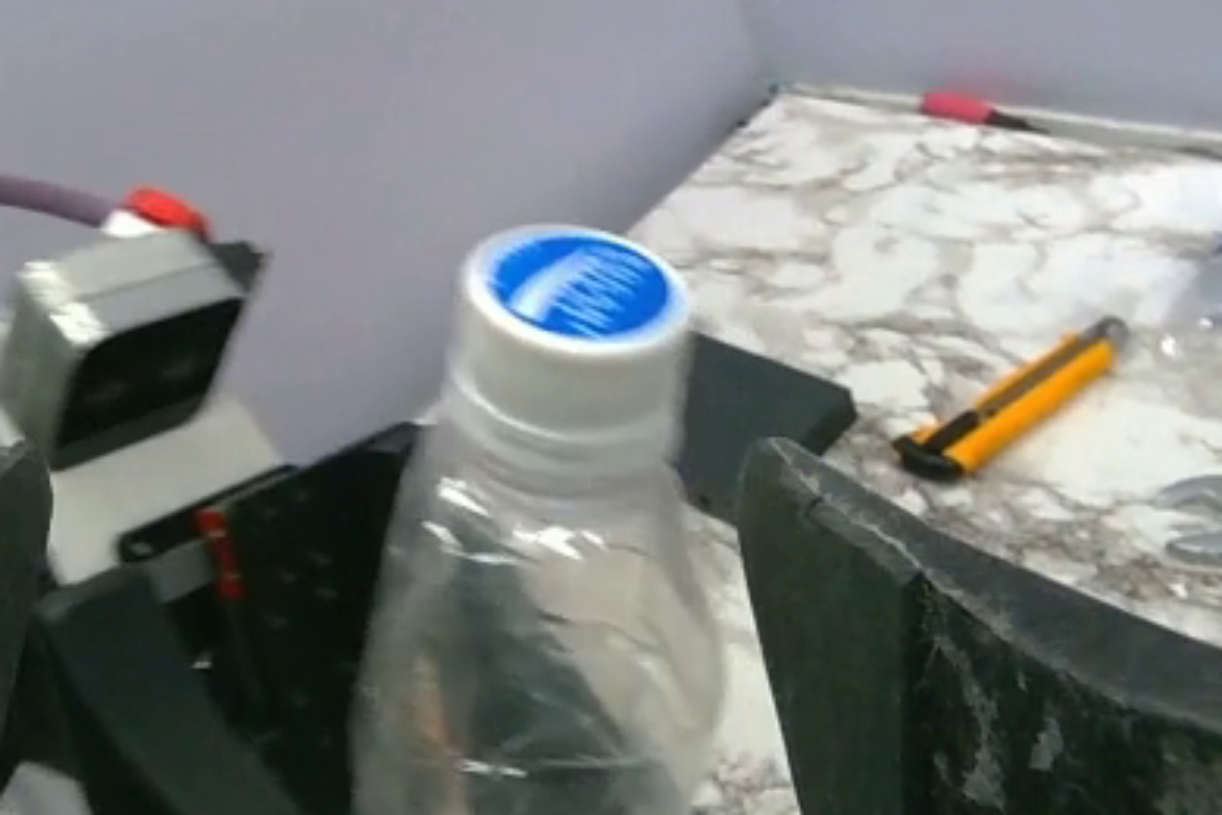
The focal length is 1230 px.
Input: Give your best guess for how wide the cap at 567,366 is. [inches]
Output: It's about 1.2 in across.
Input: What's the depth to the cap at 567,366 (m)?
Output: 0.157 m, roughly.
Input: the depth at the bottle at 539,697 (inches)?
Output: 7.0 in.
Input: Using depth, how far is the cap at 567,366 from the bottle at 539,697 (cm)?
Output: My estimate is 5.3 cm.
